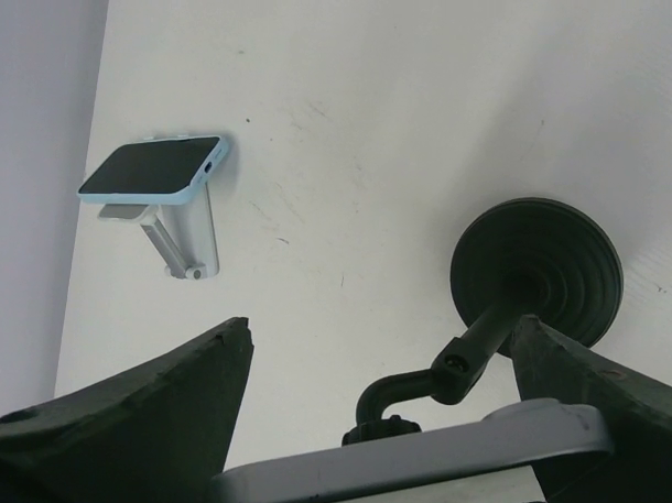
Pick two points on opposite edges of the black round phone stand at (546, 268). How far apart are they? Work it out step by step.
Actual size ~ 10.9 cm
Opposite edges: (454, 253), (621, 282)
Apparent size = sqrt((621 - 454)**2 + (282 - 253)**2) = 169 px
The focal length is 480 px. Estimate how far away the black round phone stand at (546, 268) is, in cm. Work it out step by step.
Distance from the camera = focal length * actual size / apparent size = 480 * 10.9 / 169 = 31.0 cm
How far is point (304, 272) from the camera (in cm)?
42.2
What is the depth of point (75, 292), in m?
0.63
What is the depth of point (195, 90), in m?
0.43
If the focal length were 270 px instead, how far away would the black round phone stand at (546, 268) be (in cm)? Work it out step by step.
Distance from the camera = focal length * actual size / apparent size = 270 * 10.9 / 169 = 17.4 cm
